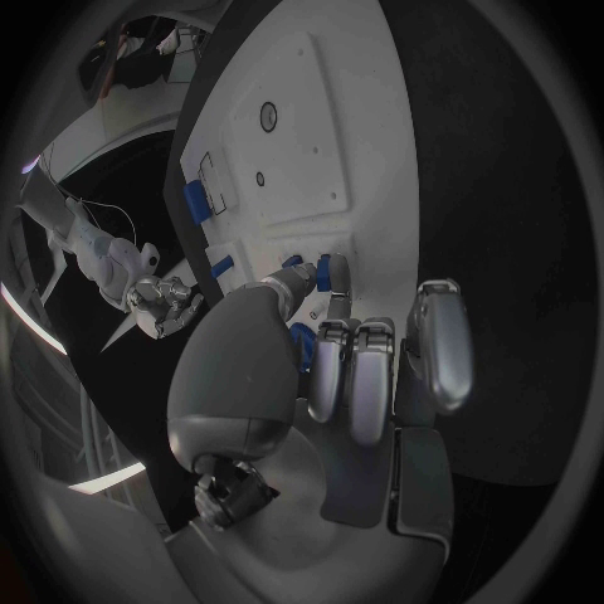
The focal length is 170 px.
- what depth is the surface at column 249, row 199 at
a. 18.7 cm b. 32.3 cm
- a
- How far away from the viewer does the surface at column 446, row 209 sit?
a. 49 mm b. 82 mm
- b
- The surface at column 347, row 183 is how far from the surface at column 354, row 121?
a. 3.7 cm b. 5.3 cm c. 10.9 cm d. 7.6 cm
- a
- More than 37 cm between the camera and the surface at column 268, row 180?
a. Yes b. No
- b
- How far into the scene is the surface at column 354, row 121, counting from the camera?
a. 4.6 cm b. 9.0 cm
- b
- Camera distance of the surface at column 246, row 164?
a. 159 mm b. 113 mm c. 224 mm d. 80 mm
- a
